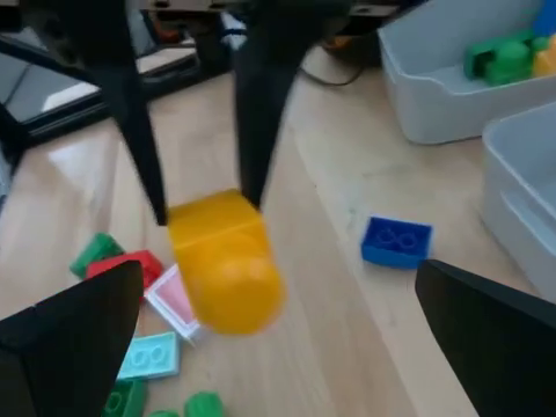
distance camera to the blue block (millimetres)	287
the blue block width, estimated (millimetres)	48
